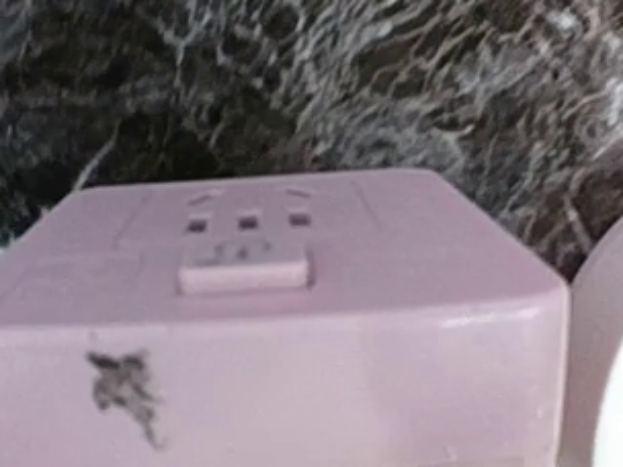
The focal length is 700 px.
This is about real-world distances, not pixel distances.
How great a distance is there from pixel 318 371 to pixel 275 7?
9.5 centimetres

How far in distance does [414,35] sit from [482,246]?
0.076 m

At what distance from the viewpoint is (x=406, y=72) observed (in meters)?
0.141

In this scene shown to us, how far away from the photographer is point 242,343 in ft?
0.203

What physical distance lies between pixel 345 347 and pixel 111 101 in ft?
0.302

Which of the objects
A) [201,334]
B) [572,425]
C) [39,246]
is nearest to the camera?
[201,334]

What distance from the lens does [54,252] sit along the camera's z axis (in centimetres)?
8.0

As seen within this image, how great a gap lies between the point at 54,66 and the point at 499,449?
0.368 ft

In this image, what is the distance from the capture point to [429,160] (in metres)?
0.143

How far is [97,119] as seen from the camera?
13.5 cm

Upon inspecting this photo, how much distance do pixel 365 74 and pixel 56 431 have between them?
0.326 feet

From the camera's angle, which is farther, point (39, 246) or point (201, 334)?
point (39, 246)

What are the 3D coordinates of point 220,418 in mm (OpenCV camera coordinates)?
(-8, 17, 63)

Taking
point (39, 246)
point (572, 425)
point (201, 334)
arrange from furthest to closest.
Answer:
point (572, 425) → point (39, 246) → point (201, 334)

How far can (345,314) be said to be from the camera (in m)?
0.063

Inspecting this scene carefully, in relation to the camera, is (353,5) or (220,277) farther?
(353,5)

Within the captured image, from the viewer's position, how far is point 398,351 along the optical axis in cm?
6.3

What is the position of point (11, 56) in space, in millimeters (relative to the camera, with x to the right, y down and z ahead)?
(-62, -36, 133)

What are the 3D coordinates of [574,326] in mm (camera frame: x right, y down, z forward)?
(54, 19, 136)

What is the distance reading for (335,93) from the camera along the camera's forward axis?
0.140 meters

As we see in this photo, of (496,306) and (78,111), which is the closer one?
(496,306)

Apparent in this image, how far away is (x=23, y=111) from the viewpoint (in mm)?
134

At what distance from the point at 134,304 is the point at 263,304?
0.49 inches
